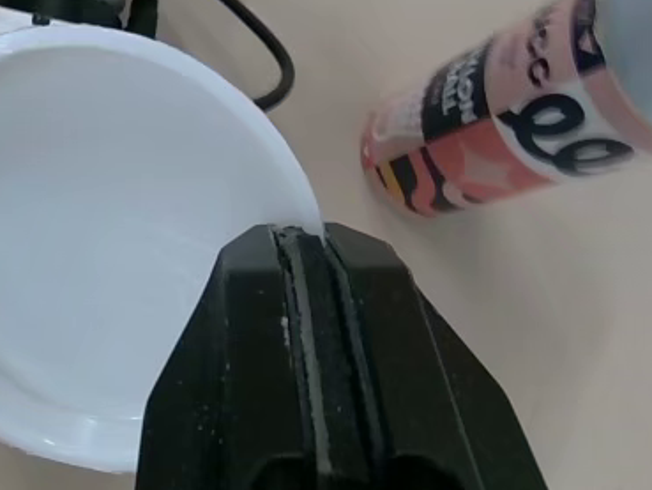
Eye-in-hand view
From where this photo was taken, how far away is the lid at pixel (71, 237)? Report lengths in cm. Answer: I'd estimate 10.8 cm.
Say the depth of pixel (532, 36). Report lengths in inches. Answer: Estimated at 9.8 in.
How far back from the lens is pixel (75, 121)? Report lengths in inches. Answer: About 4.0 in.
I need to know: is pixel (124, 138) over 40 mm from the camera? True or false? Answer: True
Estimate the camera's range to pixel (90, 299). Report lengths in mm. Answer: Roughly 111 mm from the viewpoint.
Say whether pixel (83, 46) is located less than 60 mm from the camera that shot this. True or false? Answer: False
